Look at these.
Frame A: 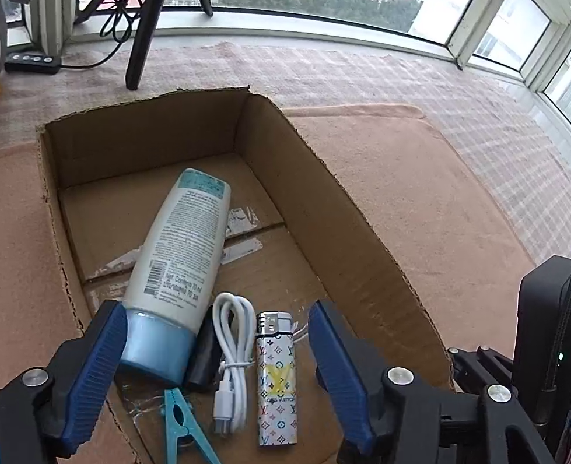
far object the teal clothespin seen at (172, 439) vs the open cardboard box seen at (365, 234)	the open cardboard box
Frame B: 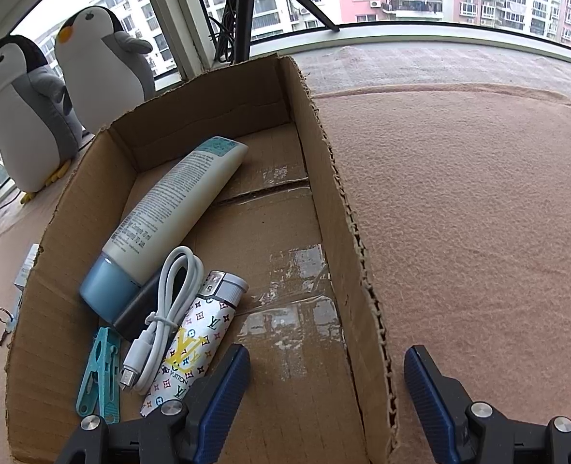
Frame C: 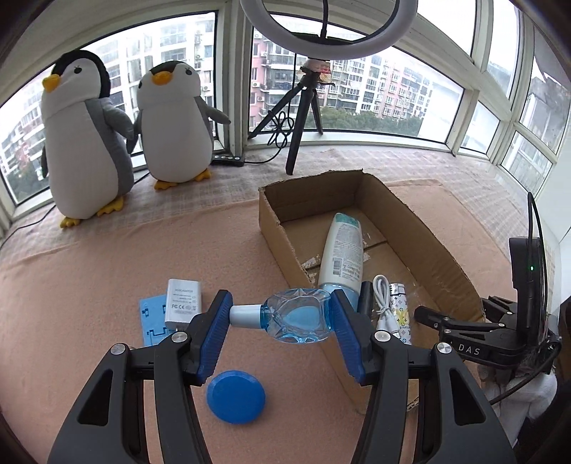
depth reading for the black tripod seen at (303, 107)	33.2 centimeters
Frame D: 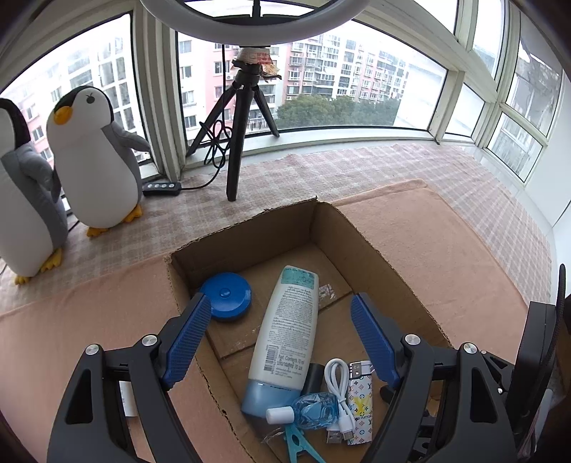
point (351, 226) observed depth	20.0 centimeters
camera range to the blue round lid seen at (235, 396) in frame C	13.8 centimeters
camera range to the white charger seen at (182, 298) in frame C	18.1 centimeters
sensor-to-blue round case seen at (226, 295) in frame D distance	19.0 centimeters
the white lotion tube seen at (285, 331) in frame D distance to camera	16.1 centimeters
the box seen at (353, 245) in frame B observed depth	7.9 centimeters
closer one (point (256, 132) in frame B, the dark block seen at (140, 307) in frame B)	the dark block seen at (140, 307) in frame B
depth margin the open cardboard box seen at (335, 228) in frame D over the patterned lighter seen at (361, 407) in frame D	8.7 centimeters
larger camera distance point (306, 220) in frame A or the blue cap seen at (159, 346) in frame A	point (306, 220) in frame A
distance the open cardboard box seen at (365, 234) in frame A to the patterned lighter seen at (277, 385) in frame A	10.3 centimeters
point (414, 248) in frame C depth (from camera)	24.0 centimeters
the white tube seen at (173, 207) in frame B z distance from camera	16.4 centimeters
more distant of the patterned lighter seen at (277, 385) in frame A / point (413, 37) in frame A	point (413, 37) in frame A
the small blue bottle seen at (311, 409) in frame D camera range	11.6 centimeters
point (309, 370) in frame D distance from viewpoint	15.5 centimeters
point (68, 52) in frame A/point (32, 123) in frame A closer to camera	point (32, 123) in frame A
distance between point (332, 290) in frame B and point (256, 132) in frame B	15.6 centimeters
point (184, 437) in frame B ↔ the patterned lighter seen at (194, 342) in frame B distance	5.8 centimeters
